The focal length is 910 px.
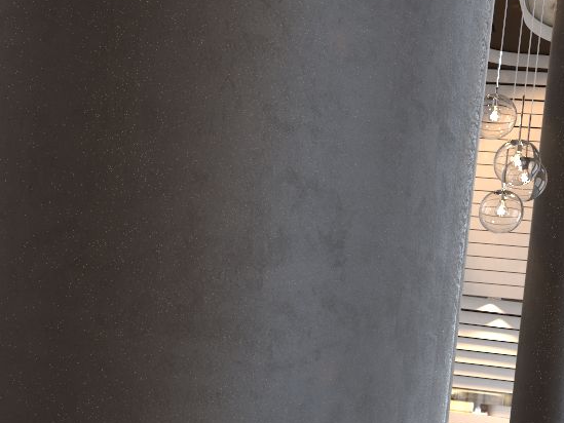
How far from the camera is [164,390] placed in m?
0.43

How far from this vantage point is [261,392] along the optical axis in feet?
1.45

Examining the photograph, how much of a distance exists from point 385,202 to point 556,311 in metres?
4.35

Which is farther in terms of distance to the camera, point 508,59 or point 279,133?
point 508,59

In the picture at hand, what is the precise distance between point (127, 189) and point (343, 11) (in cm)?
14

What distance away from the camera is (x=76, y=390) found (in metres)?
0.43

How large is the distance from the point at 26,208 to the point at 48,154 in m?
0.03

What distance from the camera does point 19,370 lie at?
0.44 metres

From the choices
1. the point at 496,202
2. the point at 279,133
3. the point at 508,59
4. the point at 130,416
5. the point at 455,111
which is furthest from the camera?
the point at 508,59

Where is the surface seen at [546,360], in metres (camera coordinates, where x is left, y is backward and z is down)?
(-1.32, -4.57, 0.75)

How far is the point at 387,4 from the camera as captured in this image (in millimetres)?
503

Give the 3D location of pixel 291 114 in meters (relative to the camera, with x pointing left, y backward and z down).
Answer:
(0.00, -0.47, -0.05)

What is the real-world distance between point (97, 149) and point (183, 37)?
0.07 meters

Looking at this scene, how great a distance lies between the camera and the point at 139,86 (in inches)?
18.1

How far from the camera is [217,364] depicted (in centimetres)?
44

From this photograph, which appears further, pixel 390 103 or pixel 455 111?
pixel 455 111

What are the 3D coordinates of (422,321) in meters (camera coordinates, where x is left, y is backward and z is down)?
(-0.08, -0.51, 0.06)

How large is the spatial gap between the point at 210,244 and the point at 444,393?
190 mm

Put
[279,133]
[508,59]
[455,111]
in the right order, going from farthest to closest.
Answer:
1. [508,59]
2. [455,111]
3. [279,133]

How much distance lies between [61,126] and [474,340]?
1300 cm

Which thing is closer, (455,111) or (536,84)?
(455,111)

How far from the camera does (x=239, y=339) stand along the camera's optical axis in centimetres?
44

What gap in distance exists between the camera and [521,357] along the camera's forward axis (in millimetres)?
4681
